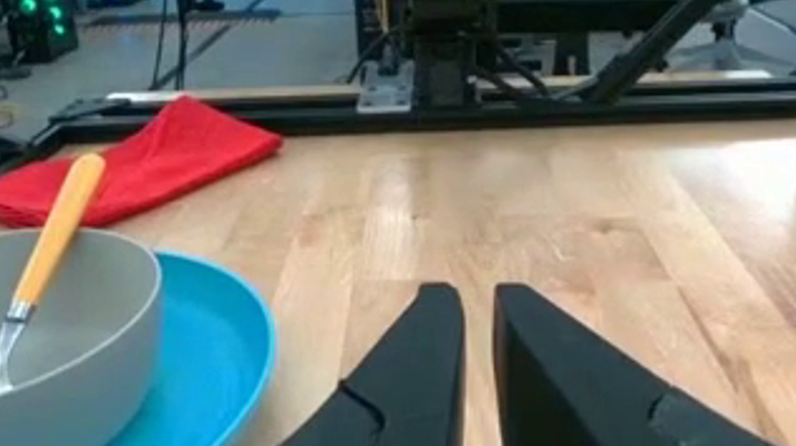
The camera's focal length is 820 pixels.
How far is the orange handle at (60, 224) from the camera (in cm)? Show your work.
True size ~ 8.8 cm
Endpoints: (23, 300), (95, 155)
Size in the image = sqrt((95 - 23)**2 + (300 - 155)**2) = 162 px
Depth = focal length * true size / size in the image = 820 * 8.8 / 162 = 44.5 cm
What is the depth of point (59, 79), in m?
4.675
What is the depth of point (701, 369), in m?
0.402
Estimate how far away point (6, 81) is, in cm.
467.6
